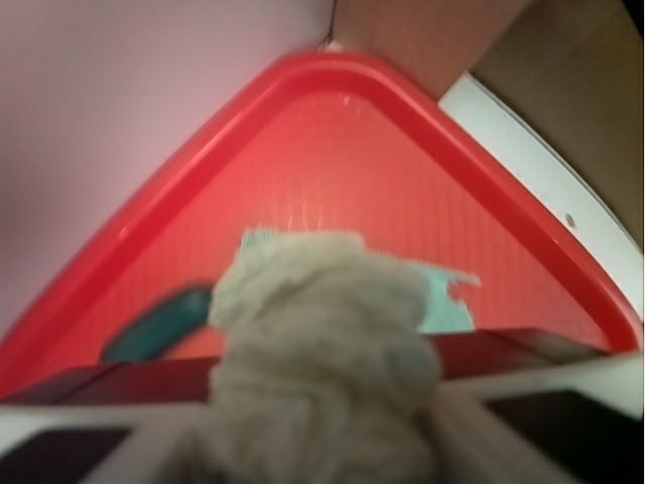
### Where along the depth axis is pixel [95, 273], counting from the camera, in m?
~0.170 m

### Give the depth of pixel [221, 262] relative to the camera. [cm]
~18.1 cm

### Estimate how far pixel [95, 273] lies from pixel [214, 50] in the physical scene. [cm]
~12.6 cm

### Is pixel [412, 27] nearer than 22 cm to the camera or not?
yep

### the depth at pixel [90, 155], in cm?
~13.3 cm

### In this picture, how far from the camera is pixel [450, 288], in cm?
~18.0 cm

